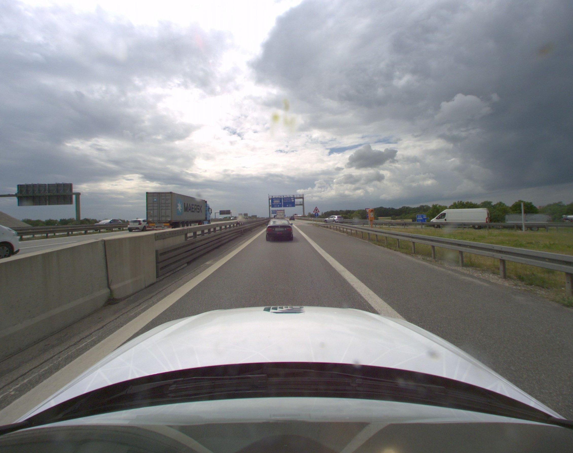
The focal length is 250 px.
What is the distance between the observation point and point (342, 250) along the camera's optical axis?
1052cm

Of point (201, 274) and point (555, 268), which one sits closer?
point (555, 268)

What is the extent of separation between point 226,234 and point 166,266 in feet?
22.9

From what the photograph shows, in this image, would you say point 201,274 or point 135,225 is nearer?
point 201,274

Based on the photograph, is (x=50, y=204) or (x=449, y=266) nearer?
(x=449, y=266)

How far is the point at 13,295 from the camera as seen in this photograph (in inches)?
111

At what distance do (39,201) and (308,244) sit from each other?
59.2 metres

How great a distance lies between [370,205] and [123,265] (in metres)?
48.0

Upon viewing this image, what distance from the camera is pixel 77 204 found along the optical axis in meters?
45.9

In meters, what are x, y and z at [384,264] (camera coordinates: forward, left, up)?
(7.51, -2.92, -1.11)

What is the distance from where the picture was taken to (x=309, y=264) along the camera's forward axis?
766cm

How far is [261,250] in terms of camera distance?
11035 millimetres

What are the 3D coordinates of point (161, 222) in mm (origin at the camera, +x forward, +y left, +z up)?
(22297, 11574, 339)

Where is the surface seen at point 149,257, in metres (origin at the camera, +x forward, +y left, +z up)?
(5.53, 3.12, -0.69)

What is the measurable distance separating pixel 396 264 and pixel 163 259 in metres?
6.51

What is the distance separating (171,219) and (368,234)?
17839 millimetres

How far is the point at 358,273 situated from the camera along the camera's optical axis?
21.1 feet

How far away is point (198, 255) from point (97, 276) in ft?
15.4

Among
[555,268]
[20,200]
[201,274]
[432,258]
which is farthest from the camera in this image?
[20,200]

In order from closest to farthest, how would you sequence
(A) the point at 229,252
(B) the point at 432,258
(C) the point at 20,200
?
(B) the point at 432,258
(A) the point at 229,252
(C) the point at 20,200

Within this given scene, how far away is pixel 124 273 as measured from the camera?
4769mm

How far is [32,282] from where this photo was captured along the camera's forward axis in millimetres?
3059

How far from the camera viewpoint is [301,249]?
36.1ft
